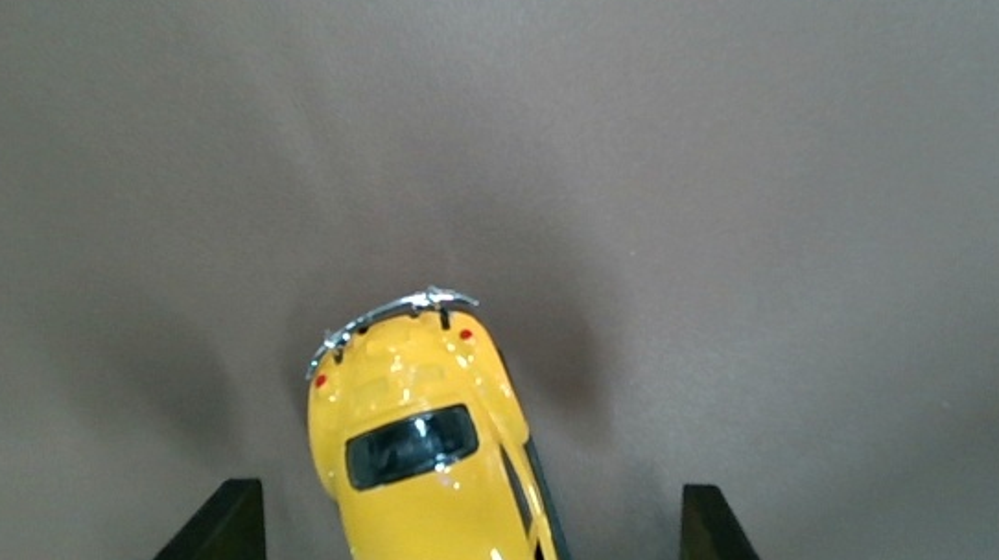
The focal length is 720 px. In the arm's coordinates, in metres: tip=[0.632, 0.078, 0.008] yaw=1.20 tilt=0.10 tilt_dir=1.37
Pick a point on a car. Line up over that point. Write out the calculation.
Car: at (439, 514)
Going straight down, the gripper lands at: (479, 499)
Gap right in the image ≈ -0.008 m
Gap up in the image ≈ 0.008 m (measured parallel to the ground, though from here the point appears below the landing spot)
Image right, in the arm's axes = (cos(yaw), sin(yaw)) = (cos(1.20), sin(1.20)) = (0.362, 0.932)
Image up, in the arm's axes = (-sin(yaw), cos(yaw)) = (-0.932, 0.362)
Move = gap right · image right + gap up · image up = -0.008 · (0.362, 0.932) + 0.008 · (-0.932, 0.362) = (-0.010, -0.005) m
Target = tip + move = (0.632, 0.078) + (-0.010, -0.005) = (0.622, 0.073) m
Distance to move = √((-0.010)² + (-0.005)²) = 0.011 m
Already lined up (within 0.02 m)? 0.011 < 0.02, so yes
